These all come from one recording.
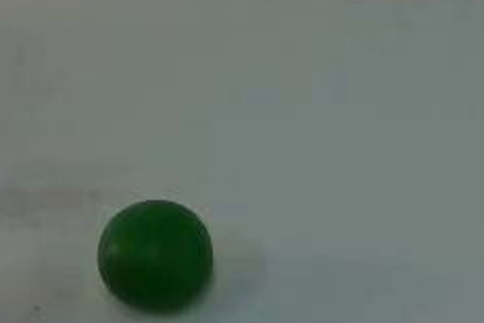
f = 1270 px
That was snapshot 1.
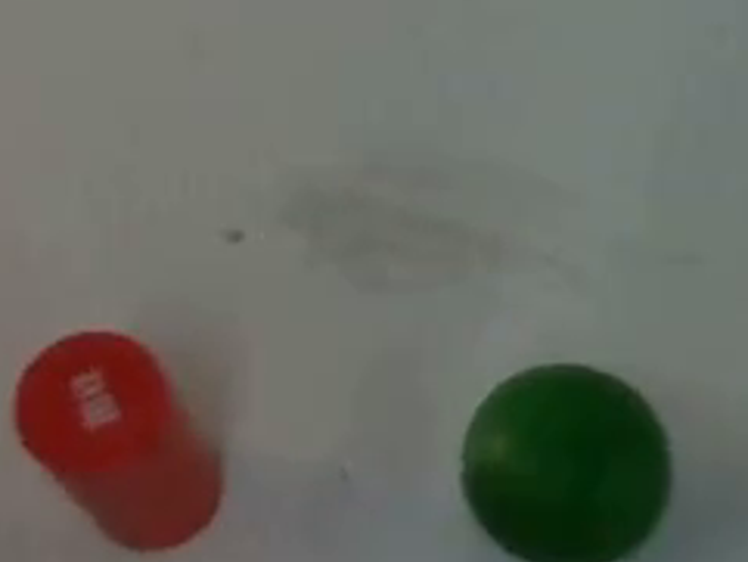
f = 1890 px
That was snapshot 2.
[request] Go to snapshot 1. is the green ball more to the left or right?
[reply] Left.
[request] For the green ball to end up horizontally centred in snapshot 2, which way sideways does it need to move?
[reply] Left.
